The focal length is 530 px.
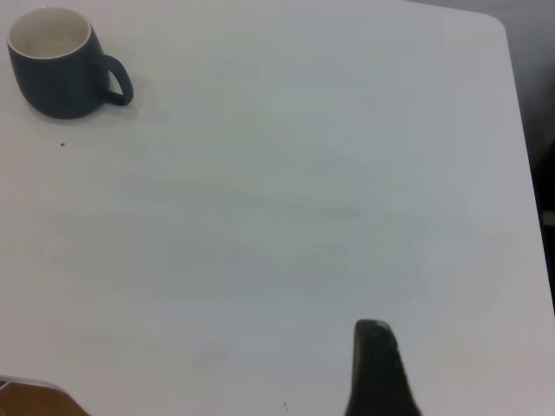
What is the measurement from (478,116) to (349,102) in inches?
6.10

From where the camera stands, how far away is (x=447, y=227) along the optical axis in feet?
1.813

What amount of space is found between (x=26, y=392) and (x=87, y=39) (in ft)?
1.085

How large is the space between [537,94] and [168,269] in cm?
71.5

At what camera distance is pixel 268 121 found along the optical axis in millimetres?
606

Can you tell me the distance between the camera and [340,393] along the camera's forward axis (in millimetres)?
460

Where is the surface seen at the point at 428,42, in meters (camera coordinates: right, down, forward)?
(0.204, -0.223, 0.694)

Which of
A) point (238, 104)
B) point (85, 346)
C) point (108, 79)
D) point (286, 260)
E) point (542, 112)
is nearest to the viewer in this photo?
point (85, 346)

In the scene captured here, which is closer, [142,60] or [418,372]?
[418,372]

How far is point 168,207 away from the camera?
53.9 centimetres

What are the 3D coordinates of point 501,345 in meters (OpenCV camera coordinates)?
(0.212, 0.123, 0.493)

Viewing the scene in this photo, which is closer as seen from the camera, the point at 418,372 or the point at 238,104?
the point at 418,372

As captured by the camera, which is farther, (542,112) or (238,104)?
(542,112)

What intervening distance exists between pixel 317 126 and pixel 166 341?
0.295 meters

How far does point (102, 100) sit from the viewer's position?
23.19 inches

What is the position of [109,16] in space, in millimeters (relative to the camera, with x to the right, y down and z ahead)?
(-205, -247, 670)

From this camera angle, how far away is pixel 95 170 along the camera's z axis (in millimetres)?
555

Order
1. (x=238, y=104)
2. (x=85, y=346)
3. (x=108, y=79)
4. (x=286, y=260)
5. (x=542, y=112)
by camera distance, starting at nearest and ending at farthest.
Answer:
1. (x=85, y=346)
2. (x=286, y=260)
3. (x=108, y=79)
4. (x=238, y=104)
5. (x=542, y=112)

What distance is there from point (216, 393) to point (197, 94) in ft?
1.110

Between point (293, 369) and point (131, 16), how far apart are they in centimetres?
48.2

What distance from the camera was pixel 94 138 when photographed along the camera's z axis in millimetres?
575

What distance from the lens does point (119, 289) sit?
49.1 centimetres

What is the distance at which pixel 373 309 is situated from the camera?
50.1 cm
